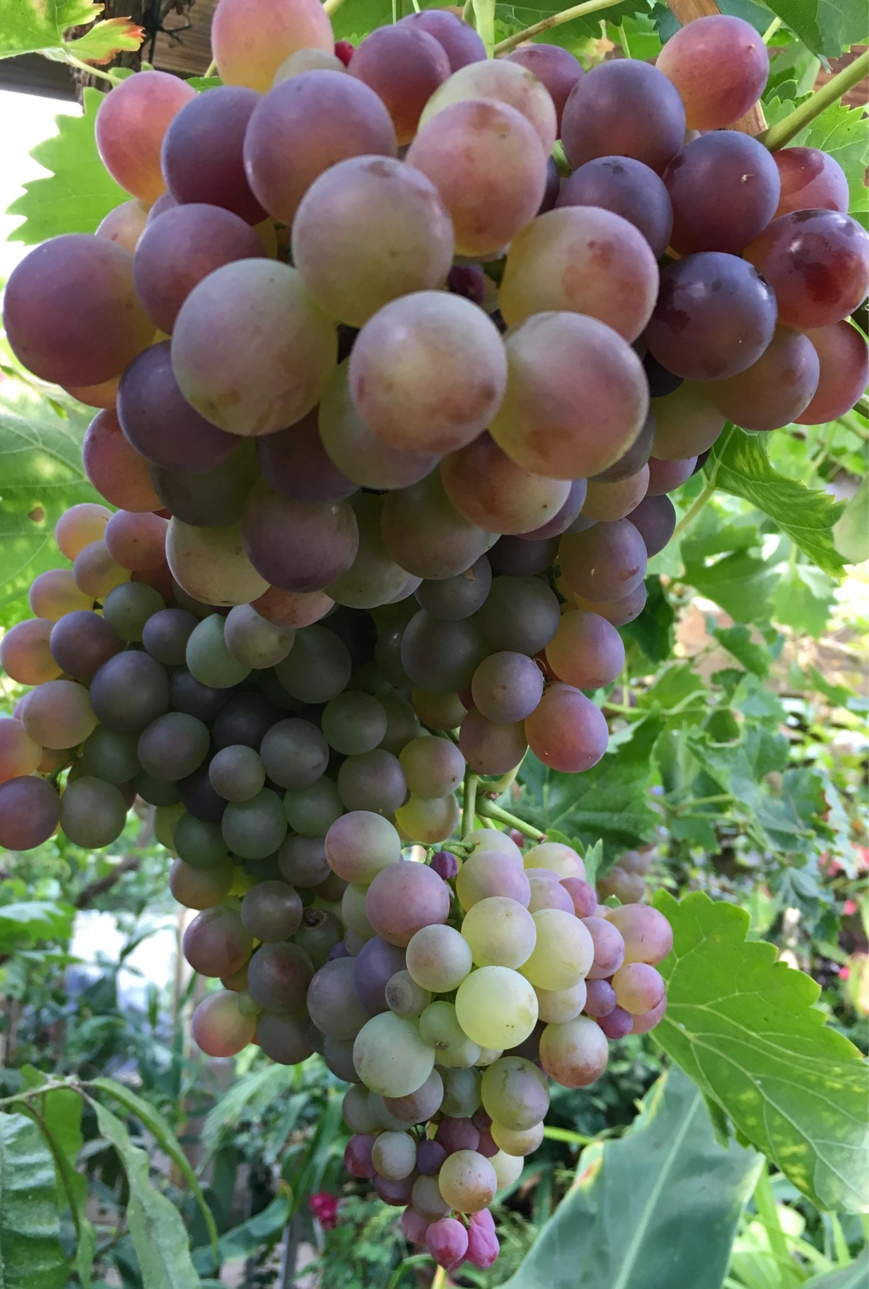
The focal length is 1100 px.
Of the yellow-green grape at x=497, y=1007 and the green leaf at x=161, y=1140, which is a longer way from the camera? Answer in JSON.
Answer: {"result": "green leaf"}
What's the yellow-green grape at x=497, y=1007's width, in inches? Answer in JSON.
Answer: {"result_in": 0.6}
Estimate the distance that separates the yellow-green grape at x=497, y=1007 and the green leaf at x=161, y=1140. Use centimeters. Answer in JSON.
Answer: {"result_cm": 27.4}
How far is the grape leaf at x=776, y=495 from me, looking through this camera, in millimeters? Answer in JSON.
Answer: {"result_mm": 244}
